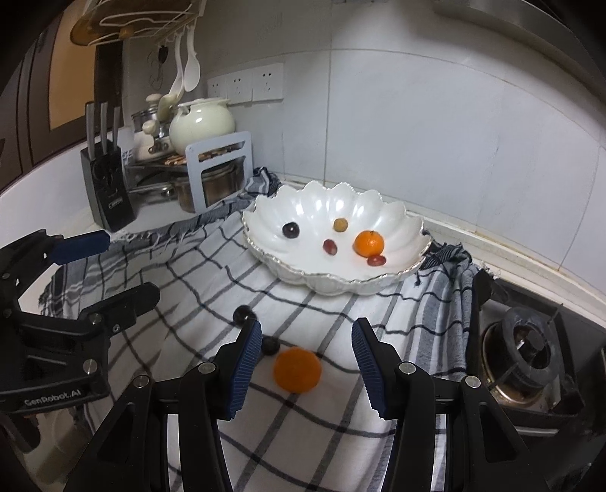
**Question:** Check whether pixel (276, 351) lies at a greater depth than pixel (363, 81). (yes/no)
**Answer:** no

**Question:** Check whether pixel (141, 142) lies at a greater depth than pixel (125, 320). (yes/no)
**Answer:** yes

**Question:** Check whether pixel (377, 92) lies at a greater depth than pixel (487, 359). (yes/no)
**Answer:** yes

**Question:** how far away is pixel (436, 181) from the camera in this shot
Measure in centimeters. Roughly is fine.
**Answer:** about 37 cm

